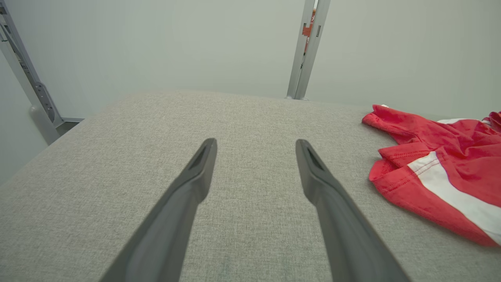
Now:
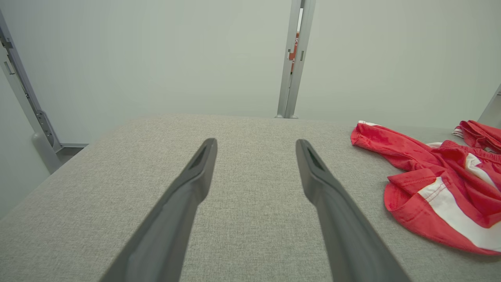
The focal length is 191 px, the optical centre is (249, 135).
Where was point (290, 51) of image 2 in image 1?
[306, 25]
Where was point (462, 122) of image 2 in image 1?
[492, 113]
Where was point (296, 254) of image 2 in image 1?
[314, 257]
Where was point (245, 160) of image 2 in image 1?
[255, 144]
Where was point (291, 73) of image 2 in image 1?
[304, 52]
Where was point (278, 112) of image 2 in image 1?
[289, 91]
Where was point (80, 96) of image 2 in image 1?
[79, 68]
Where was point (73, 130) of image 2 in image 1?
[73, 104]
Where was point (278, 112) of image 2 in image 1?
[288, 93]
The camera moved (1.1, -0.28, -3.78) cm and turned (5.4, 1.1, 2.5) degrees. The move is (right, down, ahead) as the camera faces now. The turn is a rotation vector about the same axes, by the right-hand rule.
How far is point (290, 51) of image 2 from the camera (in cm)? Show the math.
Same point in image 1: (306, 25)
Lens distortion: small
With the camera's turn undone = (306, 25) rotated by (-5.4, -1.1, -2.5) degrees = (295, 46)
Disparity in x = 295 - 290 = 5 px, too small to triangulate
Depth by eye: about 69.5 cm
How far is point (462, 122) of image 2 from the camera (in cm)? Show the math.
Same point in image 1: (492, 113)
Lens distortion: too large to triangulate
Depth by eye: about 45.5 cm
